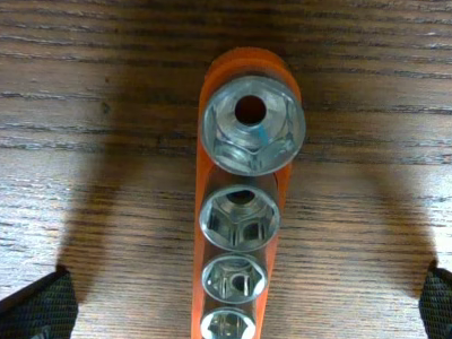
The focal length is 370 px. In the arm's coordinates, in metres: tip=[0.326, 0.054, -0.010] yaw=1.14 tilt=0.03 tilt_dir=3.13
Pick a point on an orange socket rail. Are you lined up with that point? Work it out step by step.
Orange socket rail: pixel (245, 61)
Going straight down, the gripper lands at: (247, 290)
Offset right in the picture ≈ 0.000 m
Offset up in the picture ≈ 0.060 m
Picture right, in the arm's axes = (cos(yaw), sin(yaw)) = (cos(1.14), sin(1.14)) = (0.418, 0.909)
Picture up, in the arm's axes = (-sin(yaw), cos(yaw)) = (-0.909, 0.418)
Move = offset right × picture right + offset up × picture up = 0.000 × (0.418, 0.909) + 0.060 × (-0.909, 0.418) = (-0.055, 0.025) m
Goal = tip + move = (0.326, 0.054) + (-0.055, 0.025) = (0.271, 0.079) m
Length of the move = √((-0.055)² + 0.025²) = 0.060 m
Lined up (within 0.02 m)? 0.060 ≥ 0.02, so no
